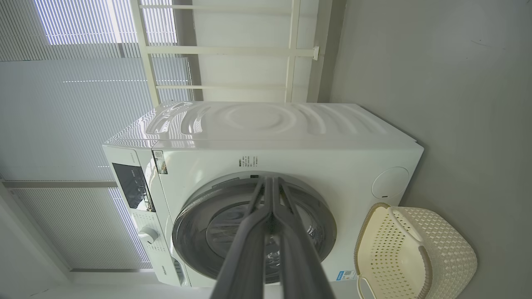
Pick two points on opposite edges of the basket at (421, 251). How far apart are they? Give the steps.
Actual size ≈ 28.7 cm
Edges: (355, 251), (473, 251)
Apparent size = 473 - 355 = 118 px
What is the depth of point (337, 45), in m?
1.11
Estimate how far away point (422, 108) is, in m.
0.54
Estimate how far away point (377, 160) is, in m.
0.51
